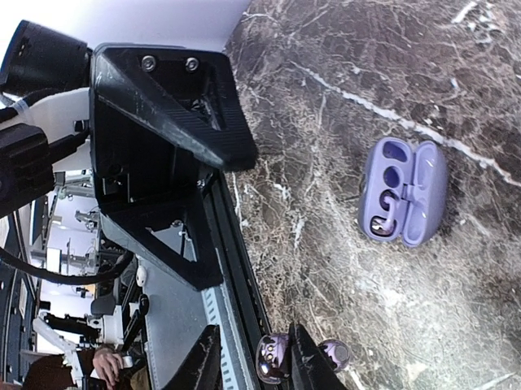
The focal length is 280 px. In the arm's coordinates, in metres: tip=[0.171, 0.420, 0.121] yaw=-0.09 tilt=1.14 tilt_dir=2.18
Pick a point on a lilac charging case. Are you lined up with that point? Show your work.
Lilac charging case: at (409, 176)
Where the gripper would land if lowered vertically: (397, 306)
Error right in the picture ≈ 0.027 m
Error up in the picture ≈ 0.078 m
Picture right, in the arm's axes = (cos(yaw), sin(yaw)) = (cos(-0.09), sin(-0.09)) = (0.996, -0.090)
Picture up, in the arm's axes = (-sin(yaw), cos(yaw)) = (0.090, 0.996)
Move = error right * picture right + error up * picture up = 0.027 * (0.996, -0.090) + 0.078 * (0.090, 0.996) = (0.034, 0.075) m
New position = tip + move = (0.171, 0.420) + (0.034, 0.075) = (0.205, 0.495) m
Distance to move = sqrt(0.034^2 + 0.075^2) = 0.082 m
Lined up (within 0.02 m)? 0.082 >= 0.02, so no
